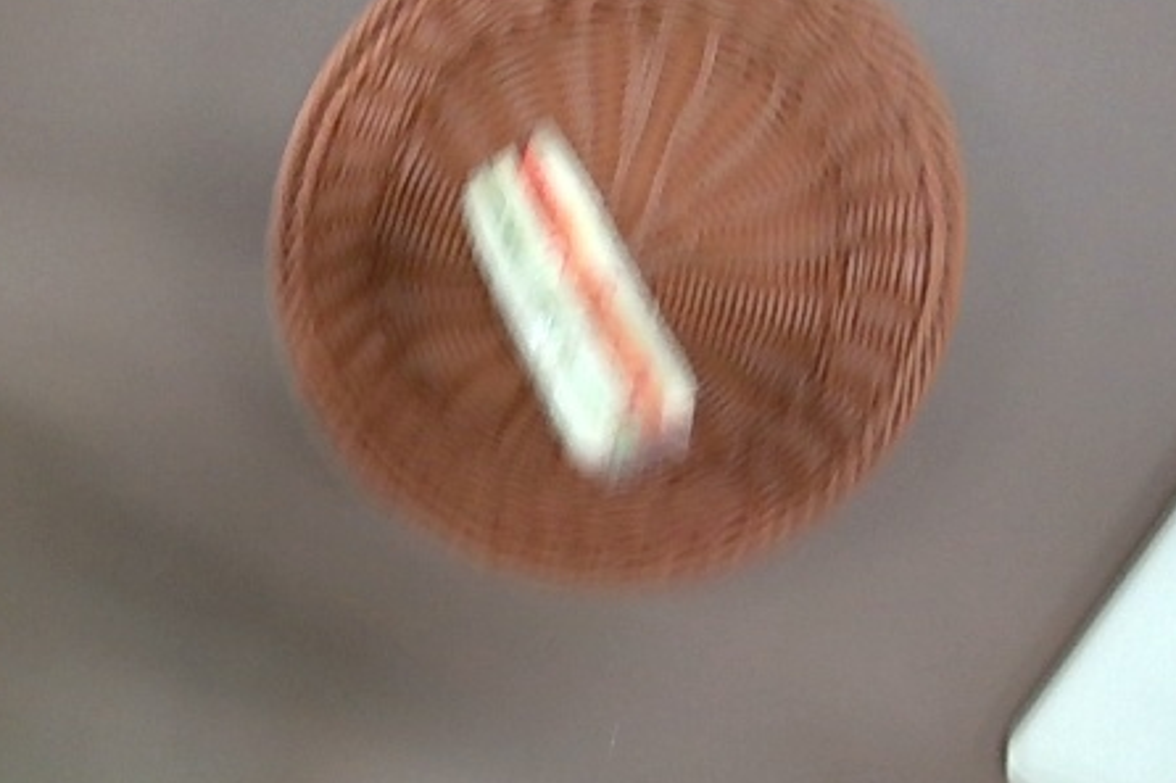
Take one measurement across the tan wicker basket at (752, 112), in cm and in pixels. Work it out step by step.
Real span ≈ 28.8 cm
Edge pixels: (272, 238), (961, 238)
Span in the image = 961 − 272 = 689 px
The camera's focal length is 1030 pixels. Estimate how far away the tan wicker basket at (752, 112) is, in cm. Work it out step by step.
Distance = focal length × real span ÷ span in the image = 1030 × 28.8 ÷ 689 = 43.1 cm
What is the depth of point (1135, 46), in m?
0.436
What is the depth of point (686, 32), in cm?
43.5
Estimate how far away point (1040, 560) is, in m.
0.540
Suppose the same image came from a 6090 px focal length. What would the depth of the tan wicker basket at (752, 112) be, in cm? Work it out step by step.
Distance = focal length × real span ÷ span in the image = 6090 × 28.8 ÷ 689 = 254.6 cm
